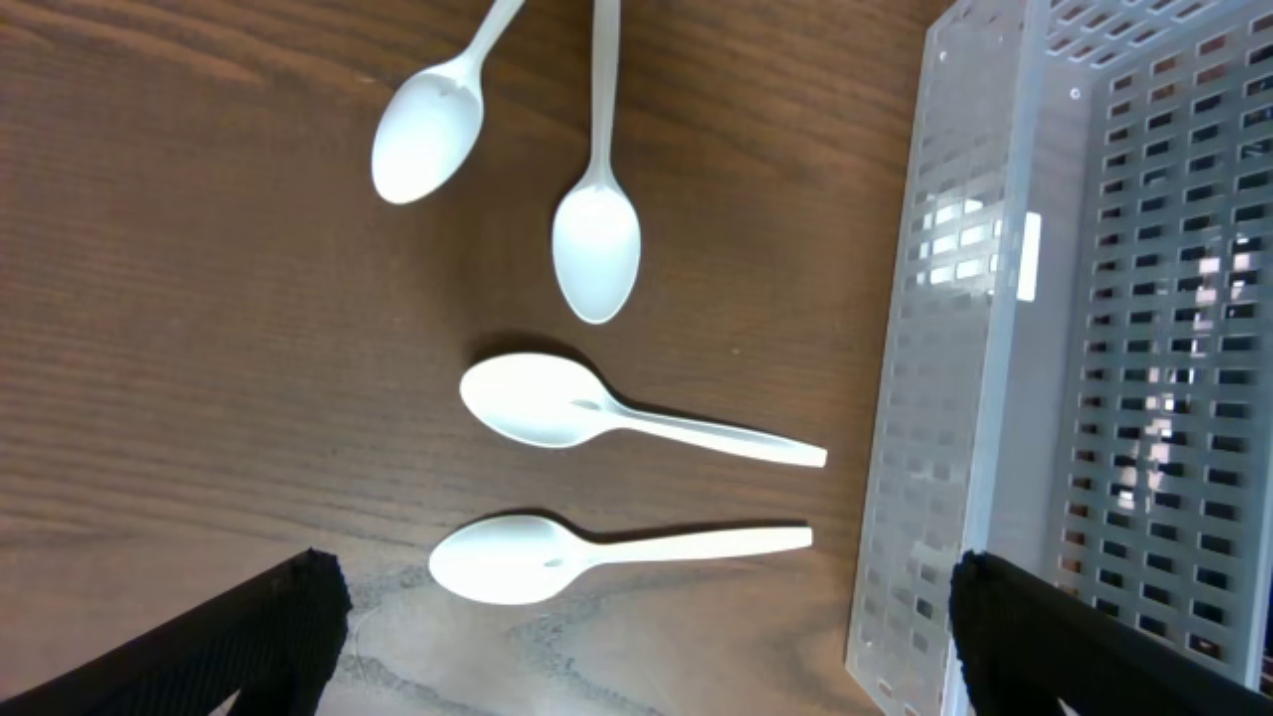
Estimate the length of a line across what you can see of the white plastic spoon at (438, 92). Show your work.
True size ≈ 3.2 cm
Edge pixels: (410, 78), (482, 113)
Apparent size = sqrt((482 - 410)^2 + (113 - 78)^2) = 80 px
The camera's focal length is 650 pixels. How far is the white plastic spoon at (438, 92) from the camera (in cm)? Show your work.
Depth = focal length * true size / apparent size = 650 * 3.2 / 80 = 26.0 cm
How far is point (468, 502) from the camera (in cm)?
27.1
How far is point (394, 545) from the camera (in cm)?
26.5
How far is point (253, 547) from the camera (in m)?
0.253
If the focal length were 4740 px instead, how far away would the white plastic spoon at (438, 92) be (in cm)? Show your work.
Depth = focal length * true size / apparent size = 4740 * 3.2 / 80 = 189.6 cm
